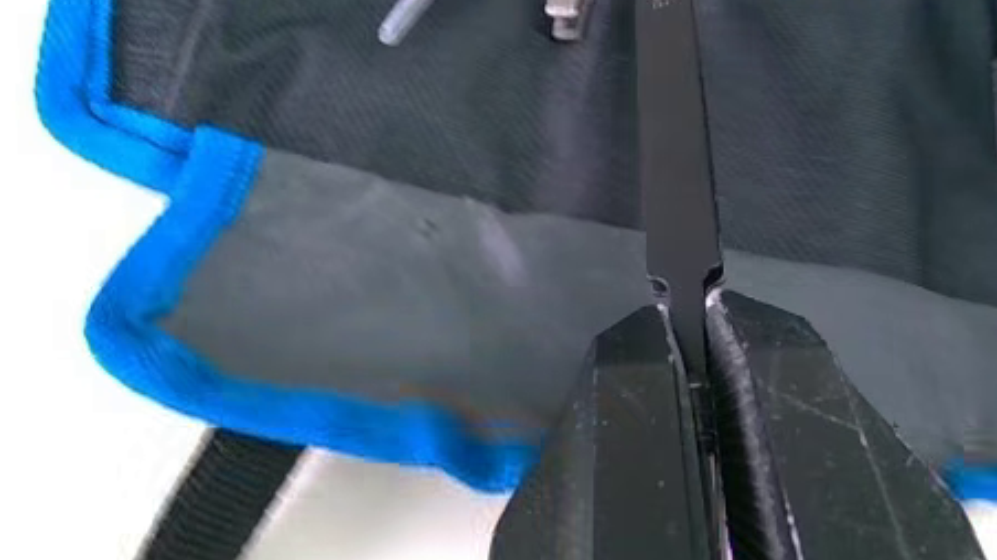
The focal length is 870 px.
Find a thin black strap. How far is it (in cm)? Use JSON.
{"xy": [226, 492], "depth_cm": 11.7}
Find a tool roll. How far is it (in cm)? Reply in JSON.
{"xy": [387, 261], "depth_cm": 13.1}
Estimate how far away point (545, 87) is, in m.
0.148
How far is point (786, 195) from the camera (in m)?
0.148
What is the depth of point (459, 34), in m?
0.149
